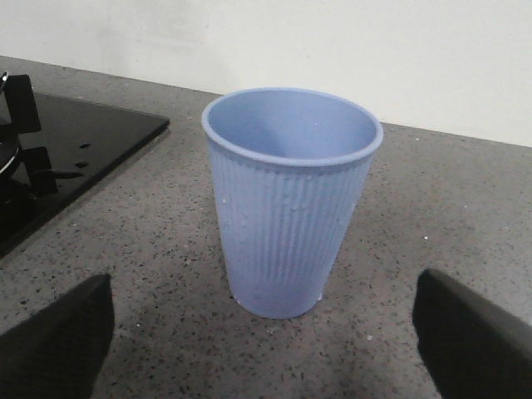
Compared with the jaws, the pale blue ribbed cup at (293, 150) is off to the right.
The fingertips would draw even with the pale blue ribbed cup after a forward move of 12 cm.
